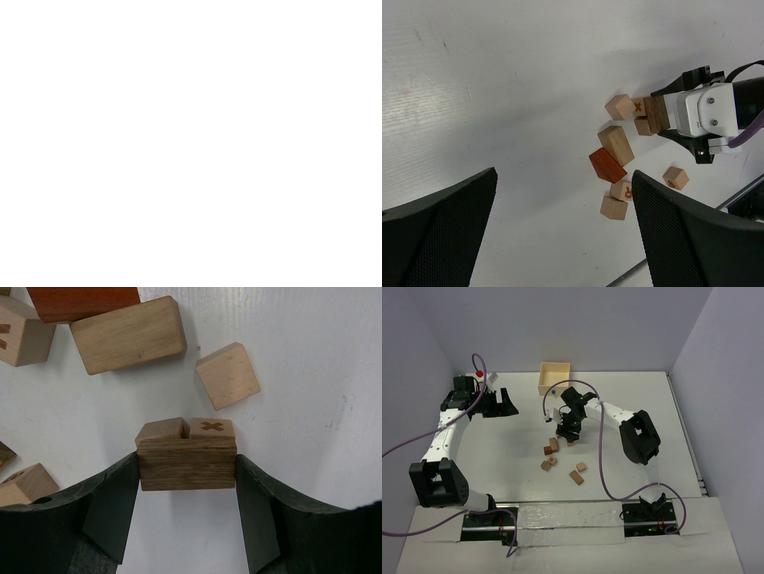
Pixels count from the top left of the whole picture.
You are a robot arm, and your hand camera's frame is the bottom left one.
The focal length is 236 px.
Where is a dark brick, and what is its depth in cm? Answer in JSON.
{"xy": [186, 460], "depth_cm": 14.1}
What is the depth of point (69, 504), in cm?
6.9
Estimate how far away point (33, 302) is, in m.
0.11
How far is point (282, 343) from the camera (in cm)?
15.5
